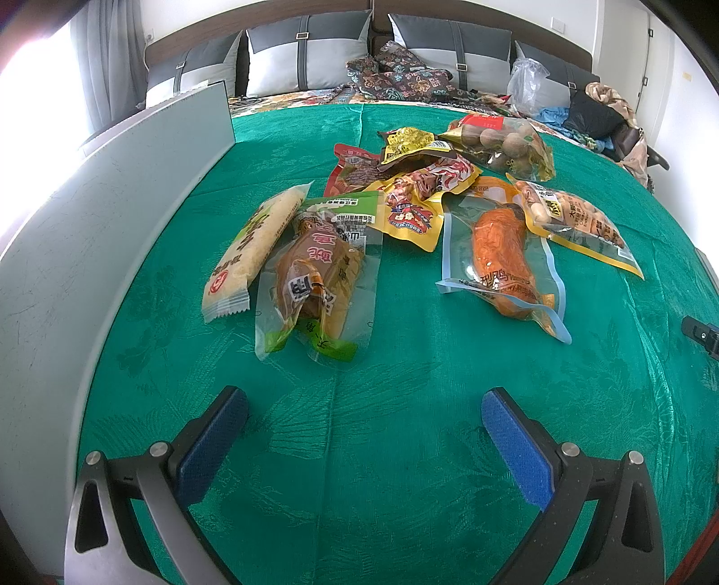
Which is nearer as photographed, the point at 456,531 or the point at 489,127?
the point at 456,531

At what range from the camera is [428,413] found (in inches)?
4.35

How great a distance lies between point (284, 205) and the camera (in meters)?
0.154

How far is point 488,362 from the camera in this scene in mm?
124

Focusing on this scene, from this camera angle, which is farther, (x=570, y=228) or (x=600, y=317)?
(x=570, y=228)

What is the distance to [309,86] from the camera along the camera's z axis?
87.5 centimetres

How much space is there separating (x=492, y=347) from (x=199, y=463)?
0.136 m

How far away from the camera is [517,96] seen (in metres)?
0.823

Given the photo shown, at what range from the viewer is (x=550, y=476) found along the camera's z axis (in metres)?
0.053

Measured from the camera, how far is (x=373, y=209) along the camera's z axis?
6.38 inches

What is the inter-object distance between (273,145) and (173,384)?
0.987 feet

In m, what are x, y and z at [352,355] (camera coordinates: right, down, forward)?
(-0.005, 0.021, 0.124)

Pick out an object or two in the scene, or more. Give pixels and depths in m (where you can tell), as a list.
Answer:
- green cloth [405,383]: 0.119 m
- grey board [113,216]
- orange sausage pack [501,257]: 0.144 m
- pale cream bar [252,252]: 0.129 m

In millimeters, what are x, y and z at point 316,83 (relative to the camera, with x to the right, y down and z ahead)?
(-199, -951, 862)

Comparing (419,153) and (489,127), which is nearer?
(419,153)

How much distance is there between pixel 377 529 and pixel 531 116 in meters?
1.454

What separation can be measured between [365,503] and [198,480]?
0.203 ft

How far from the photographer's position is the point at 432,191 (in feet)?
0.573
